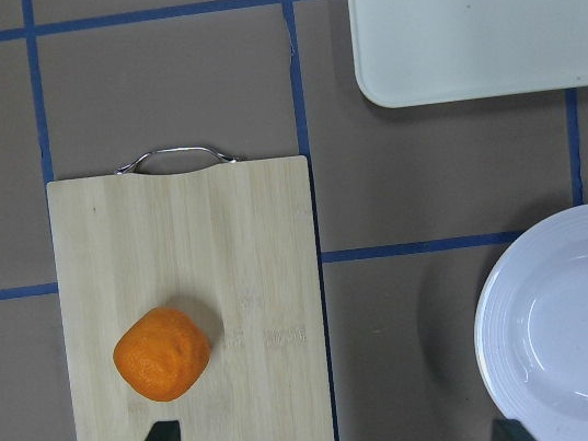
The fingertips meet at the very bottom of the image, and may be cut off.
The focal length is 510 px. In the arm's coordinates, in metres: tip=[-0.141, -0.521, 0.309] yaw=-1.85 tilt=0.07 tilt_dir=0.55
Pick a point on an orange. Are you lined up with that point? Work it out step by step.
Orange: at (162, 354)
Going straight down, the gripper lands at: (323, 293)
Error right in the picture ≈ -0.130 m
Error up in the picture ≈ -0.039 m
Picture right, in the arm's axes = (cos(yaw), sin(yaw)) = (cos(-1.85), sin(-1.85)) = (-0.276, -0.961)
Picture up, in the arm's axes = (-sin(yaw), cos(yaw)) = (0.961, -0.276)
Move = error right · picture right + error up · picture up = -0.130 · (-0.276, -0.961) + (-0.039) · (0.961, -0.276) = (-0.002, 0.136) m
New position = tip + move = (-0.141, -0.521) + (-0.002, 0.136) = (-0.143, -0.385) m
Distance to move = √((-0.002)² + 0.136²) = 0.136 m
Lined up (within 0.02 m)? 0.136 ≥ 0.02, so no
